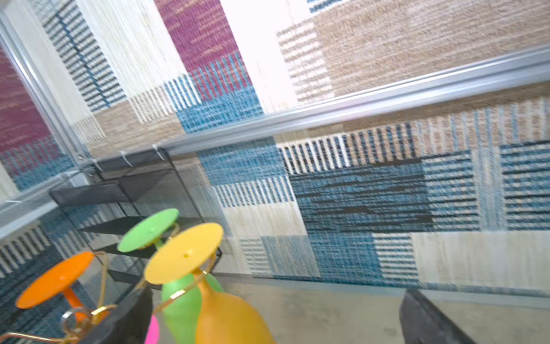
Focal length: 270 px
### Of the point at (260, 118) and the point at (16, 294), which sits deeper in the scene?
the point at (16, 294)

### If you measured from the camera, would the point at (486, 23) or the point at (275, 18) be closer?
the point at (486, 23)

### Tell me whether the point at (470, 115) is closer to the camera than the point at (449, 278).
yep

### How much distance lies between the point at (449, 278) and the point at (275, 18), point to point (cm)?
54.4 centimetres

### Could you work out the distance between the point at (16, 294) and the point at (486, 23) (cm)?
108.1 centimetres

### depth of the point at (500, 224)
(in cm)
44.9 centimetres

